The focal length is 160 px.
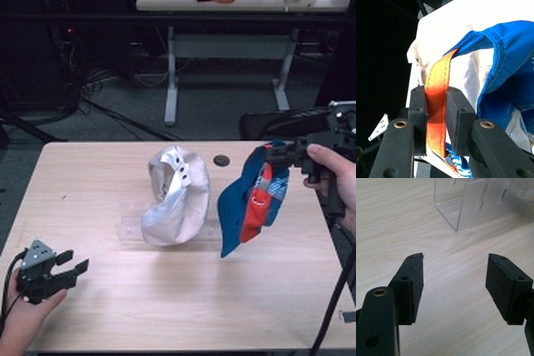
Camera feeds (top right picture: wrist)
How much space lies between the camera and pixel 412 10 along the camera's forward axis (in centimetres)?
157.5

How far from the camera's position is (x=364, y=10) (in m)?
1.189

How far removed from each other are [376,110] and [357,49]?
19.83 inches

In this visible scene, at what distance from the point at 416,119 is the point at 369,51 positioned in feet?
4.362

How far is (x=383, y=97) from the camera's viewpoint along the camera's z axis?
4.301ft

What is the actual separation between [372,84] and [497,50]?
1.307m

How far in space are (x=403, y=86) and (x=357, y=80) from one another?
0.416 m

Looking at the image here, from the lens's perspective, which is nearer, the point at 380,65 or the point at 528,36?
the point at 528,36

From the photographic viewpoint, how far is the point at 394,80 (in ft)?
4.543

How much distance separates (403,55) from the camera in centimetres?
146.3

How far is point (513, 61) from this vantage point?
92mm

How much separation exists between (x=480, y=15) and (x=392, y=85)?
1050 mm

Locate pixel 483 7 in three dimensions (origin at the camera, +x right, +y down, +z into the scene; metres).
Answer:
(0.112, -0.244, 0.504)

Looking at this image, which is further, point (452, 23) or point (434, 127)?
point (452, 23)

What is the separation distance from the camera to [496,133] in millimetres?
68

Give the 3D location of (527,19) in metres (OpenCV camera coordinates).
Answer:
(0.193, -0.165, 0.414)

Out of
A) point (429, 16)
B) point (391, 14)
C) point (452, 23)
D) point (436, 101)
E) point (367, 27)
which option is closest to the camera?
point (436, 101)

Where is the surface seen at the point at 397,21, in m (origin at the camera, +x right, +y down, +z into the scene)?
(-0.432, -0.623, 1.426)

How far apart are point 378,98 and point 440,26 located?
0.890m

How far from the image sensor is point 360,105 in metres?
1.166

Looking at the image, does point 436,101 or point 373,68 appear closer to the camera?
point 436,101

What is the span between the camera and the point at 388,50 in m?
1.348

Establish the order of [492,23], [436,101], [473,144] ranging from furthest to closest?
[492,23] > [436,101] > [473,144]
